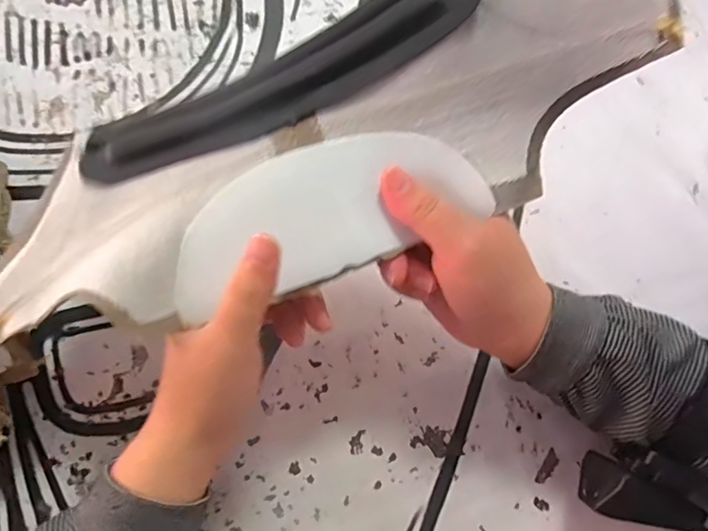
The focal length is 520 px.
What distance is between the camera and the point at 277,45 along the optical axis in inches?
18.03

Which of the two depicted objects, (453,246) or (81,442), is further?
(81,442)

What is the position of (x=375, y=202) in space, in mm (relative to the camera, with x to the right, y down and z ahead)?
(11, -34, 277)

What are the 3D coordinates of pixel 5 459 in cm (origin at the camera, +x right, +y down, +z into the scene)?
(-22.3, 12.4, 32.2)

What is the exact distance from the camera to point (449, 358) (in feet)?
1.19

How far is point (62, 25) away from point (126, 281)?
328 millimetres

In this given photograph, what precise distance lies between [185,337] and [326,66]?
165 millimetres

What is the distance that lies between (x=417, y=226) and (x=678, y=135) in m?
0.31

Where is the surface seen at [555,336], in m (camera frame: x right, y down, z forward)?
(0.109, 0.039, 0.280)

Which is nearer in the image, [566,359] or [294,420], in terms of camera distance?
[566,359]

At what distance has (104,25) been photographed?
1.473 ft

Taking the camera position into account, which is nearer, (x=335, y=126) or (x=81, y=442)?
(x=335, y=126)

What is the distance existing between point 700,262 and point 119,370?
43.8 centimetres

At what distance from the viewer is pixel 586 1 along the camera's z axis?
0.838 ft

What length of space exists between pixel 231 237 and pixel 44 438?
19.9 cm

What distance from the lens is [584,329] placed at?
28.3 centimetres

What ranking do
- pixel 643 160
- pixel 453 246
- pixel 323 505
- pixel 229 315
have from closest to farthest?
pixel 229 315 < pixel 453 246 < pixel 323 505 < pixel 643 160

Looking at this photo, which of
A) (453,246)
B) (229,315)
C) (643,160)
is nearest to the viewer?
(229,315)

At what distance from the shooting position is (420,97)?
0.28m

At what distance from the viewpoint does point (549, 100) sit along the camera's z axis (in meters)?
0.27

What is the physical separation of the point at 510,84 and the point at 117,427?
316mm

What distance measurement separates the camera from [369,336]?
0.37 m

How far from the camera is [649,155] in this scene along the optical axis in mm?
440
